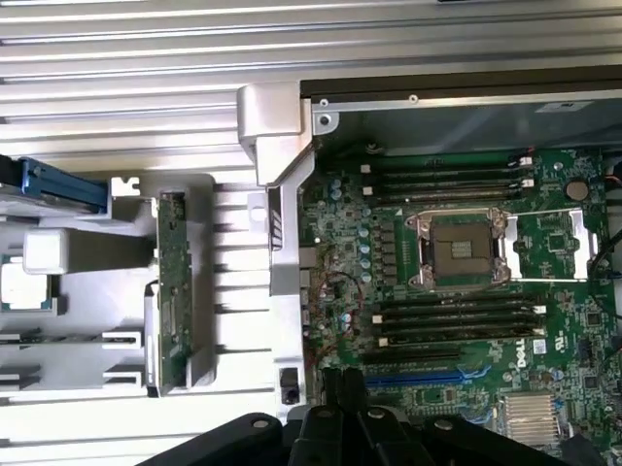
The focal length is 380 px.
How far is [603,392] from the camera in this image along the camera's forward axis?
0.35 m

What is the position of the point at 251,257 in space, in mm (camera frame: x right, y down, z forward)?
(-58, 20, 380)

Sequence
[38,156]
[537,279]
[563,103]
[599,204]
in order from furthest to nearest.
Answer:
[38,156] > [599,204] > [537,279] > [563,103]

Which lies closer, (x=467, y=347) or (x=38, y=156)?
(x=467, y=347)

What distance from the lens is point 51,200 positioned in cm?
28.4

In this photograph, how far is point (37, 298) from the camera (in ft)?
1.17

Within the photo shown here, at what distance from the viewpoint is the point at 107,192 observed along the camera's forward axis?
1.121 ft

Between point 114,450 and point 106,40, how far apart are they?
1.357 ft

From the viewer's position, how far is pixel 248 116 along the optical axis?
0.21 meters

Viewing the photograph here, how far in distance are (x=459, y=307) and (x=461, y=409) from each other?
0.312 feet

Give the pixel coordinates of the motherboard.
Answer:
[340,215]

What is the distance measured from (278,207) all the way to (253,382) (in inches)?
8.70

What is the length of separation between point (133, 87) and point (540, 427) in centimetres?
51.3

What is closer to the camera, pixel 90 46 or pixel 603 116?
pixel 603 116

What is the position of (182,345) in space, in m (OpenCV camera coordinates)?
(-0.112, 0.094, 0.333)

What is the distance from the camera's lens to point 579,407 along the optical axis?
35.3 cm

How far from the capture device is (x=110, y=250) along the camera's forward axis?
29.5cm

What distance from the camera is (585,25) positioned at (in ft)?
1.28
